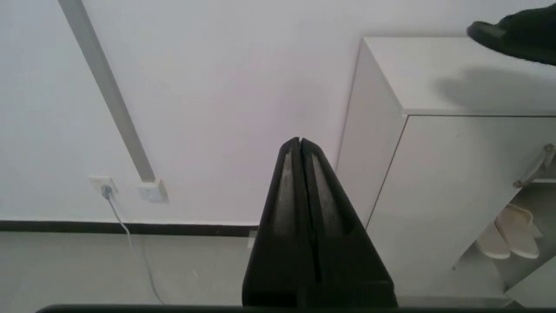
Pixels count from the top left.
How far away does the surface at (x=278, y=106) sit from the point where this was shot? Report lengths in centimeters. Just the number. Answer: 72.5
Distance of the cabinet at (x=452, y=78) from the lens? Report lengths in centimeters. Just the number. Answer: 43.2
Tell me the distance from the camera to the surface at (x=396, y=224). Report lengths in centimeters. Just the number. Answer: 55.7
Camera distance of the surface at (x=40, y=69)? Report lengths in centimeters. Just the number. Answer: 66.0
